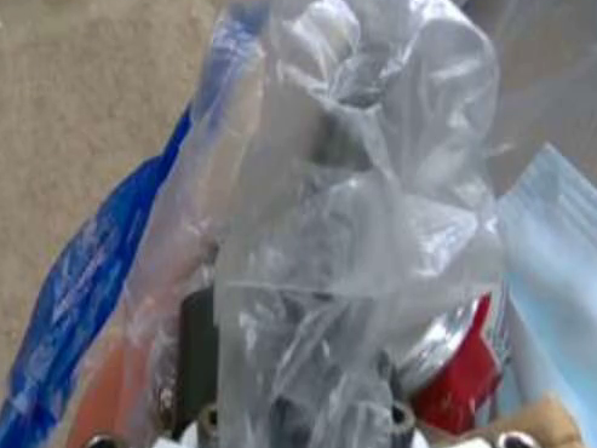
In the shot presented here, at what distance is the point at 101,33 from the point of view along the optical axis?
2.137ft

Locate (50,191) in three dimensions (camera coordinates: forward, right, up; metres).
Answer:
(0.497, -0.218, 0.022)

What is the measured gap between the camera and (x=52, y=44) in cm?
59.7

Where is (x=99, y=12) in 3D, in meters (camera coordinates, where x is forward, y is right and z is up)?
(0.670, -0.229, 0.183)

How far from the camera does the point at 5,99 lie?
52.3 centimetres

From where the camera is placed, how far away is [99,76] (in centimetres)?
61.3

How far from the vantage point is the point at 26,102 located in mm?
537

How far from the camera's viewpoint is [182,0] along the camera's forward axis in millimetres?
777

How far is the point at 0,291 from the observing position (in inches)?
16.62

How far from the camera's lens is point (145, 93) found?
2.091 ft

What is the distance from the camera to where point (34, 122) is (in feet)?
1.735

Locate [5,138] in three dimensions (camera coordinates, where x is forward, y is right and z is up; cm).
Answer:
(50.1, -26.1, 5.8)
